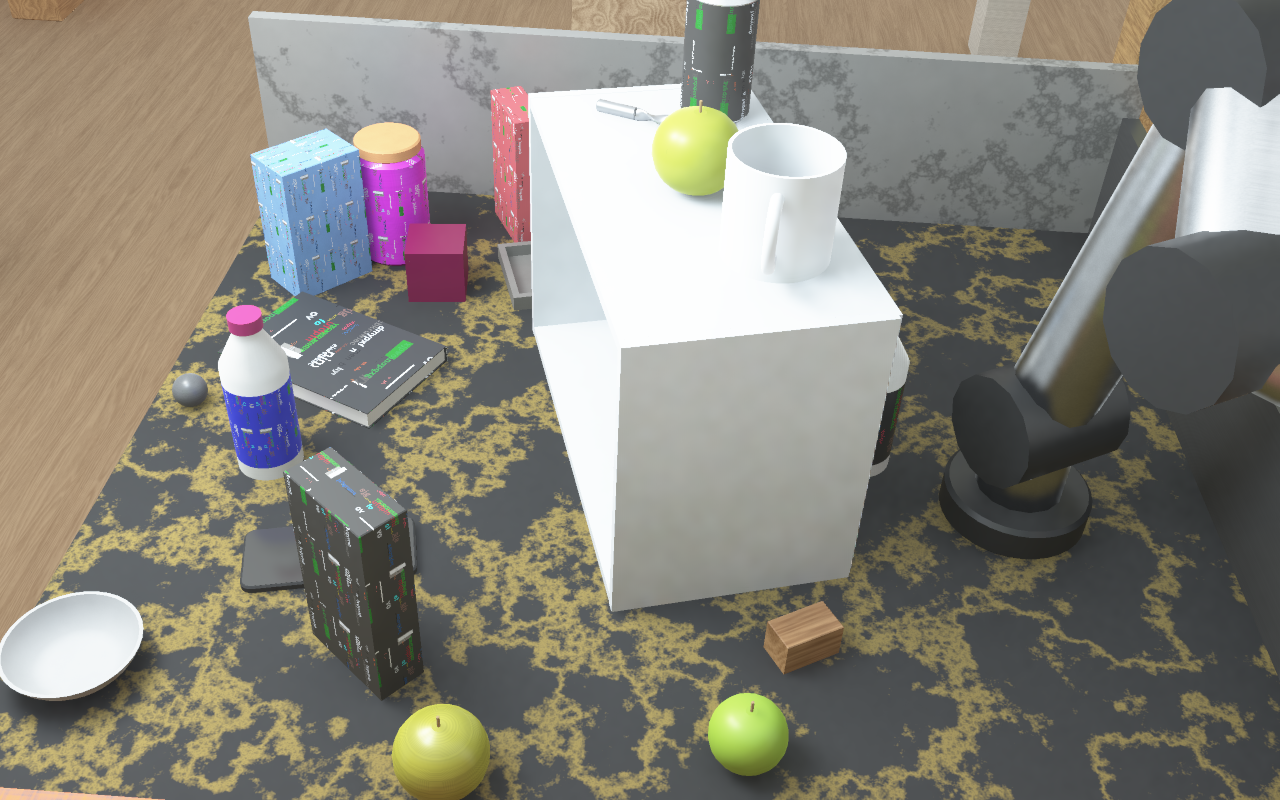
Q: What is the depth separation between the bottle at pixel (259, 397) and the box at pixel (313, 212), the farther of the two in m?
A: 0.244 metres
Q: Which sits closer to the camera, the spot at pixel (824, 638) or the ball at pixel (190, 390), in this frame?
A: the spot at pixel (824, 638)
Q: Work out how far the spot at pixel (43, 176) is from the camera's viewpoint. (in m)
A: 3.159 metres
